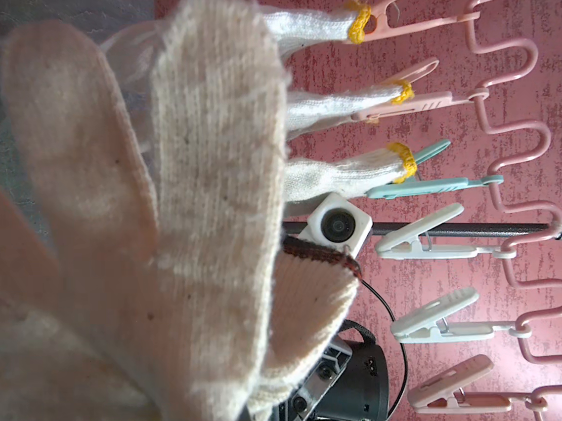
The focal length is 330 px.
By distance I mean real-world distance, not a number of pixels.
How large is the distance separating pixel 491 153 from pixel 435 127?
0.326 feet

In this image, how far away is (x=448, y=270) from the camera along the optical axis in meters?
0.69

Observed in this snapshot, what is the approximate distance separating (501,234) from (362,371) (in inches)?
10.78

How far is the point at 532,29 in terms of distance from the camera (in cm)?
66.0

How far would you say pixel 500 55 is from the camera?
2.181 feet

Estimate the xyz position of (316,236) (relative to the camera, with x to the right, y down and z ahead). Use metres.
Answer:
(0.021, 0.017, 0.234)

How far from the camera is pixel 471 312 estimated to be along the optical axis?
27.34 inches

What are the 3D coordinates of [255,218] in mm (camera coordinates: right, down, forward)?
(-6, 2, 70)

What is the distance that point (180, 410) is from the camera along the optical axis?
0.07 metres

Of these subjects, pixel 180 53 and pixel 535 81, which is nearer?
pixel 180 53

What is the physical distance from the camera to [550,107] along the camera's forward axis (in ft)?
2.19

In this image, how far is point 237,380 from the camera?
0.252ft

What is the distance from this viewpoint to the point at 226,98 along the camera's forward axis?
6.0 centimetres

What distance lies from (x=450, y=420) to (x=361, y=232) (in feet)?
2.16

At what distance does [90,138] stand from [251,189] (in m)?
0.04

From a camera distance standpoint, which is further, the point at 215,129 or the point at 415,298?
the point at 415,298
